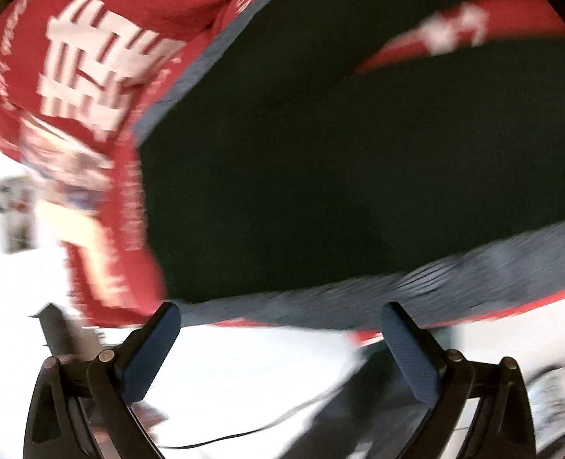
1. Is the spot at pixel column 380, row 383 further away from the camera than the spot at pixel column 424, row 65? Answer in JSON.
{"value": true}
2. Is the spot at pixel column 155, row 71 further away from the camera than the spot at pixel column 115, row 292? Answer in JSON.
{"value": false}
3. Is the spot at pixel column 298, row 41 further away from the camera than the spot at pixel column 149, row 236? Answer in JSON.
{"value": false}
